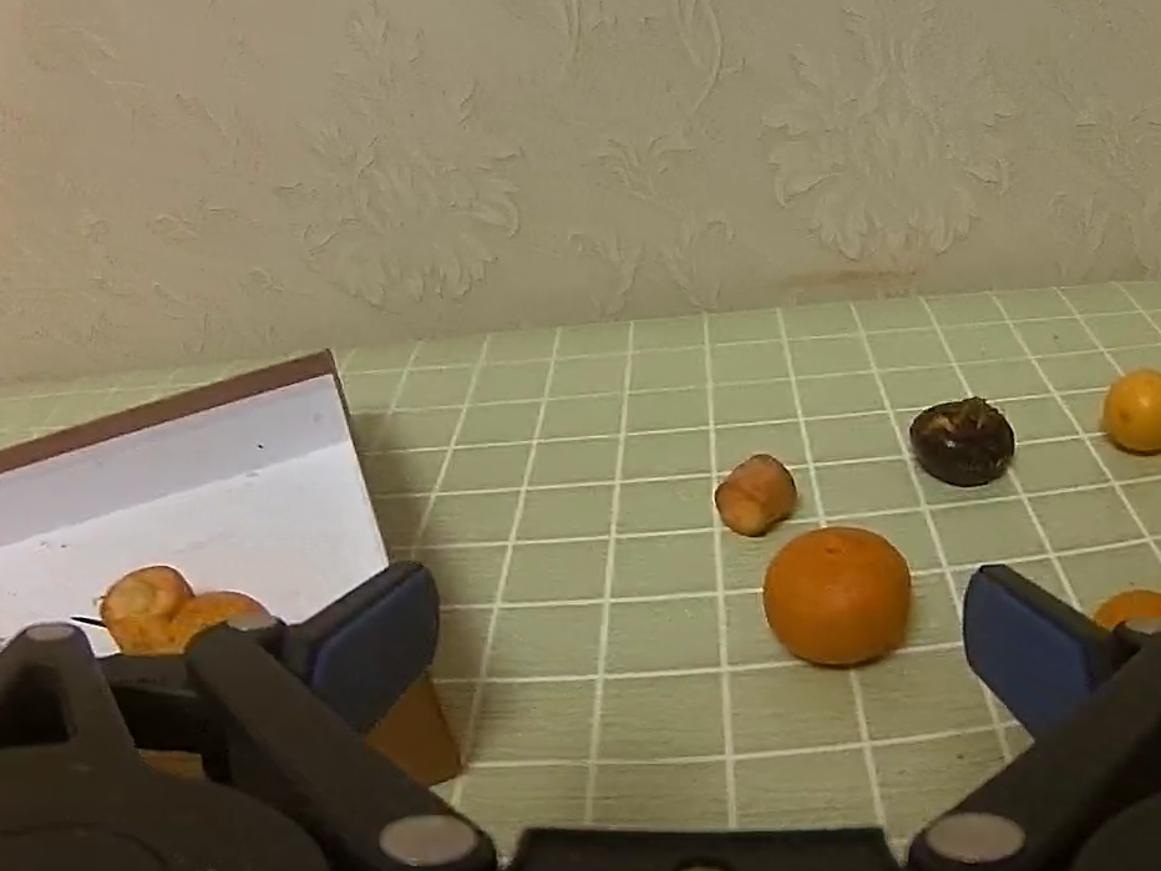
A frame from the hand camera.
Estimate the dark round fruit near <966, 440>'s real width, not how big it looks in the image. Use mm. No need to be exact. Format: JSON Answer: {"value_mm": 38}
Checking: how far is the dark round fruit near <966, 440> from my camera right now? Use mm. No need to be exact. Format: JSON Answer: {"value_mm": 333}
